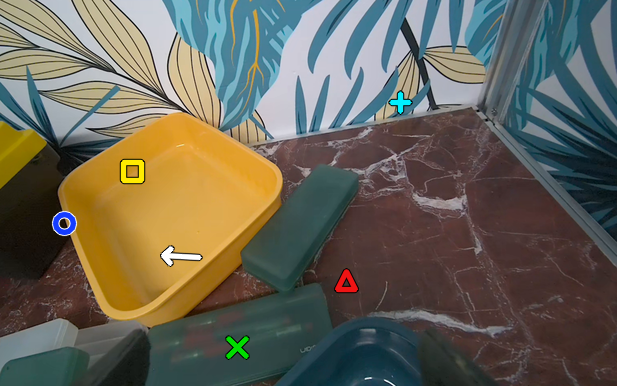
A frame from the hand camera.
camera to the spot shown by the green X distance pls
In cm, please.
27.0 centimetres
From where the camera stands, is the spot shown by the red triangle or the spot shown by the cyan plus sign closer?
the spot shown by the red triangle
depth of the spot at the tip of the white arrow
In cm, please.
37.7 centimetres
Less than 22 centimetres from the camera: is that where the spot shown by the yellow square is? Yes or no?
no
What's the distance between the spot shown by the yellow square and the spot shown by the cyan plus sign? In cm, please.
54.0 centimetres
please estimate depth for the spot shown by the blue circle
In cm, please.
41.4 centimetres
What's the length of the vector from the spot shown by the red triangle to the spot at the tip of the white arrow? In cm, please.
26.1 centimetres
